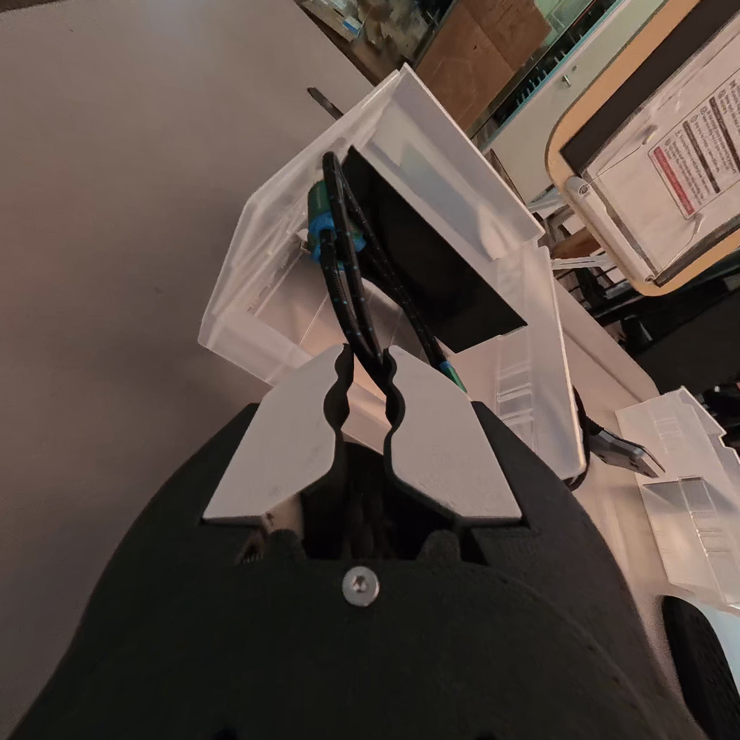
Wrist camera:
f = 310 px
camera depth of the spot at pixel column 185, row 523 (millimeters): 63
distance the spot at pixel column 355, row 405 to the spot at pixel column 273, row 304 (millimeters): 99
the spot at pixel column 25, row 525 depth from viewpoint (millimeters): 114
which nearer the spot at pixel column 355, row 405 vs the spot at pixel column 547, row 152: spot at pixel column 355, row 405
